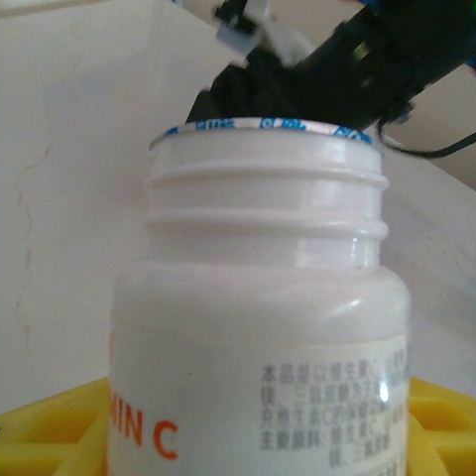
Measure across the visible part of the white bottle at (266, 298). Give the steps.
Physical span ≈ 4.5 cm
Opposite edges: (115, 295), (409, 301)
Span in the image = √((409 − 115)² + (301 − 295)²) = 294 px
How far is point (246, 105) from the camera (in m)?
0.219
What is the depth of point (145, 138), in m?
0.428
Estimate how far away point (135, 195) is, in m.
0.371
